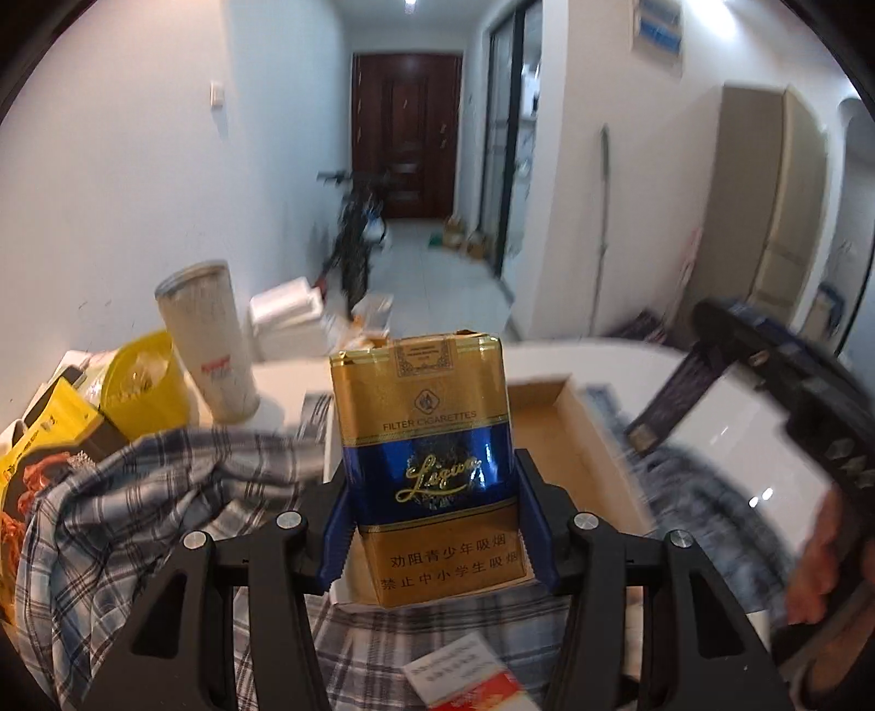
<question>How wide does the hand have to open to take the gold-and-blue cigarette pack, in mm? No need to be exact.</question>
<answer>50</answer>
<question>Can you measure the gold-and-blue cigarette pack at <424, 415> to the shallow cardboard box at <575, 455>, in mm? No need to be exact.</question>
<answer>259</answer>
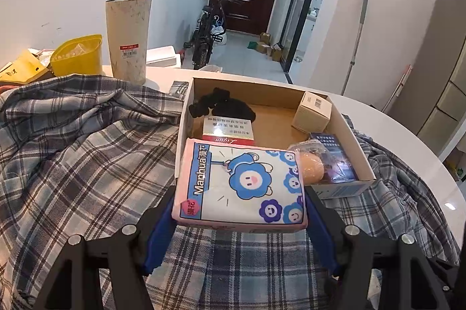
<question>How wide does the hand have to open to take the pink tissue pack, in mm? No need to be exact.</question>
<answer>67</answer>
<question>Can you measure the pink tissue pack at <236, 187> to the cardboard box at <274, 105>, in mm? No need to be exact.</question>
<answer>263</answer>
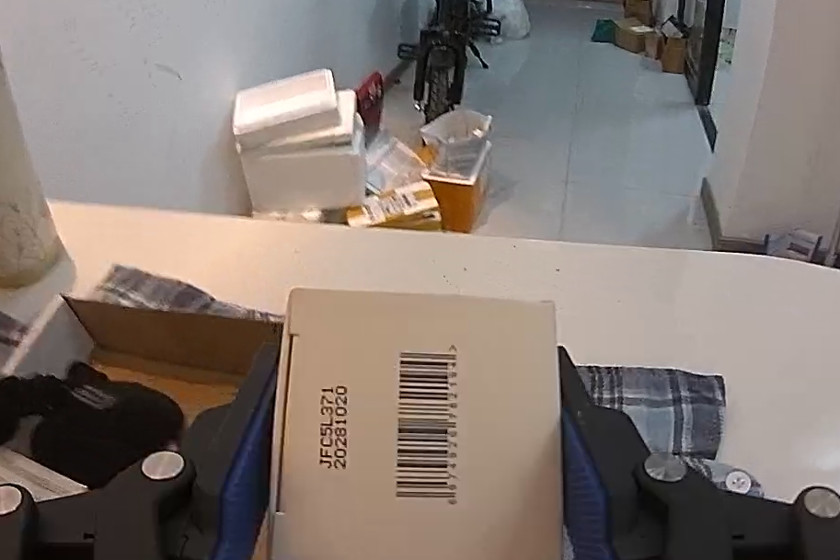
<question>How wide does the hand have to open to take the barcode label at <426, 376>, in mm? No need to be exact.</question>
<answer>10</answer>
<question>Can you measure the barcode label at <426, 376> to the dark bicycle at <442, 52>, in mm? No need to be exact.</question>
<answer>1751</answer>
